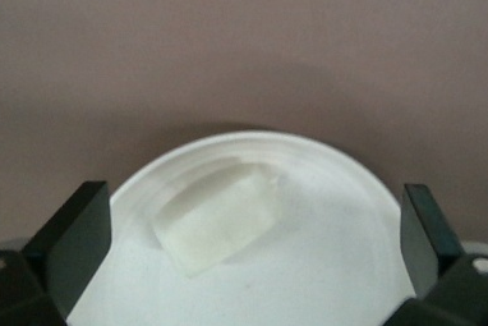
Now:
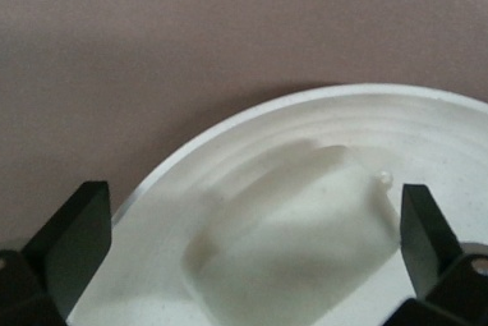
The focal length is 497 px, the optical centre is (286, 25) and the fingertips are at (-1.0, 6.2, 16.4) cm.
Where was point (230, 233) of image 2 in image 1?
[184, 207]
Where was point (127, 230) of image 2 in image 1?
[116, 205]
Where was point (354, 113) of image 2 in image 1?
[261, 144]
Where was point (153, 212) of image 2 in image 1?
[135, 193]
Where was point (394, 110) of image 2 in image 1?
[286, 146]
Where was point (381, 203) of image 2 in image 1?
[269, 197]
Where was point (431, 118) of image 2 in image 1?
[308, 153]
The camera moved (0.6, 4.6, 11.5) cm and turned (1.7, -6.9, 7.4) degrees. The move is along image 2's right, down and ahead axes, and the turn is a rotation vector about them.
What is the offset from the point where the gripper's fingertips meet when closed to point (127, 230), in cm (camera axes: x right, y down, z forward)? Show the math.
Match in image 1: (116, 205)
Lens distortion: small
Without the rotation = (116, 205) rotated by (-1.7, 6.9, -7.4) degrees = (204, 232)
Shift in x = 204 - 127 = 77 px
Pixels from centre = 204 - 286 = -82 px
Depth = (focal length × move right - pixels from centre × move ahead) / shift = (497 × 0.6 - (-82) × 11.5) / 77 = (298.2 - (-943)) / 77 = 1241.2 / 77 = 16.1 cm
Right of the camera = (x - centre x) × depth / focal length = (127 - 286) × 16.1 / 497 = -5.2 cm
Down from the camera = (y - centre y) × depth / focal length = (230 - 25) × 16.1 / 497 = 6.6 cm
From the fingertips = (right, down, depth) - fingertips = (-5.2, 6.6, 16.1) - (-1.0, 6.2, 16.4) = (-4.2, 0.4, -0.3) cm
Between the fingers? maybe
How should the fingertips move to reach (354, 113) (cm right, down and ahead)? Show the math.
Match in image 1: (261, 144)
Lens distortion: small
Without the rotation = (261, 144) rotated by (-1.7, 6.9, -7.4) degrees = (337, 158)
Shift in y = 158 - 113 = 45 px
Pixels from centre = 158 - 25 = 133 px
Depth = (focal length × move down - pixels from centre × move ahead) / shift = (497 × 4.6 - 133 × 11.5) / 45 = (2286.2 - 1529.5) / 45 = 756.7 / 45 = 16.8 cm
Right of the camera = (x - centre x) × depth / focal length = (354 - 286) × 16.8 / 497 = 2.3 cm
Down from the camera = (y - centre y) × depth / focal length = (113 - 25) × 16.8 / 497 = 3.0 cm
From the fingertips = (right, down, depth) - fingertips = (2.3, 3.0, 16.8) - (-1.0, 6.2, 16.4) = (3.3, -3.2, 0.4) cm
Between the fingers? no
